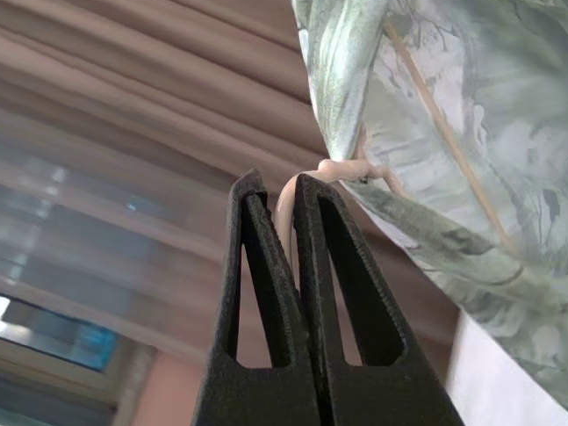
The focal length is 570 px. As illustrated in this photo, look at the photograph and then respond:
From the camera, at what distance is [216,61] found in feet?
4.88

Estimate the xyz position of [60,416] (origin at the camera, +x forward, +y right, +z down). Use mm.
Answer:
(1342, -549, 497)

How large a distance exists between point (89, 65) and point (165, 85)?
0.21m

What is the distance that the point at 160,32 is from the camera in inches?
57.55

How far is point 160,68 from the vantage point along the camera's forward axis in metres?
1.46

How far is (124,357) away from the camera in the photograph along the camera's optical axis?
1407 millimetres

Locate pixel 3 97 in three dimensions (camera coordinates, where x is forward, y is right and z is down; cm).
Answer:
(145.9, -75.0, -30.9)

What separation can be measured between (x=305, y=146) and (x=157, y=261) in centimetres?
49.0

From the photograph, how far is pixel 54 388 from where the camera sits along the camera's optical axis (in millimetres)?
1356

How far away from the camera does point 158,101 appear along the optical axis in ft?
4.83

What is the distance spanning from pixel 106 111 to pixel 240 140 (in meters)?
0.36

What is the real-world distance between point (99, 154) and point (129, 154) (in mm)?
78

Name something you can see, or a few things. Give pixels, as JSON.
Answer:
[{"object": "hanger", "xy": [335, 172]}]

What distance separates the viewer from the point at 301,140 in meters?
1.49

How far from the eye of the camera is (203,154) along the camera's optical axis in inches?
58.59
